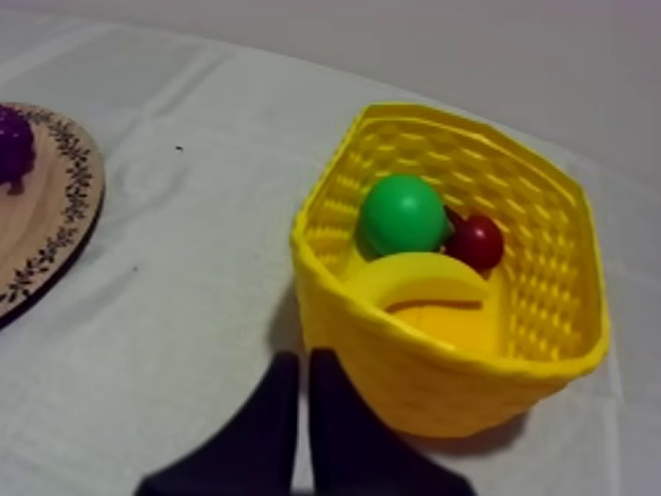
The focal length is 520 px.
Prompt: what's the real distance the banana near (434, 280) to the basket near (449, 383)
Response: 134 mm.

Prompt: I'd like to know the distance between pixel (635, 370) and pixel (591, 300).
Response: 156 mm.

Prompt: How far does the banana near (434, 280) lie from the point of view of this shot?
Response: 354 mm.

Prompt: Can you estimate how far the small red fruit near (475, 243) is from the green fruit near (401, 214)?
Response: 67 mm.

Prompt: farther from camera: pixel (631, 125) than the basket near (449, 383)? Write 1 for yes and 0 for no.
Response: 1

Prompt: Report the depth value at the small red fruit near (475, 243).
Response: 378 mm.

